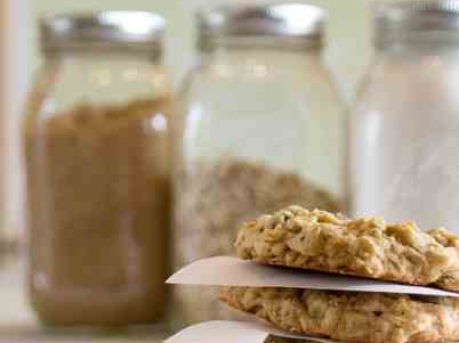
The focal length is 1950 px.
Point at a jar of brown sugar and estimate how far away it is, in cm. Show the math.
Position in the image: (99, 171)
Edge pixels: (97, 324), (104, 11)
Apparent span = sqrt((104 - 97)^2 + (324 - 11)^2) = 313 px
Real span: about 17.6 cm
Distance = focal length * real span / apparent span = 1950 * 17.6 / 313 = 109.6 cm
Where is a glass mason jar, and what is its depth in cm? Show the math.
Position in the image: (252, 131)
Edge pixels: (198, 320), (289, 3)
Apparent span = sqrt((289 - 198)^2 + (320 - 3)^2) = 330 px
Real span: about 18.1 cm
Distance = focal length * real span / apparent span = 1950 * 18.1 / 330 = 107.0 cm
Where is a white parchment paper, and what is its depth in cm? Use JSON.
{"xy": [325, 280], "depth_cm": 67.3}
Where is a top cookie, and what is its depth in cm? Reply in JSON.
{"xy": [364, 248], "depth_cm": 66.2}
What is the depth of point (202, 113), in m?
1.07
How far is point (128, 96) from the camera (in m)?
1.11
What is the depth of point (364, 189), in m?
1.01
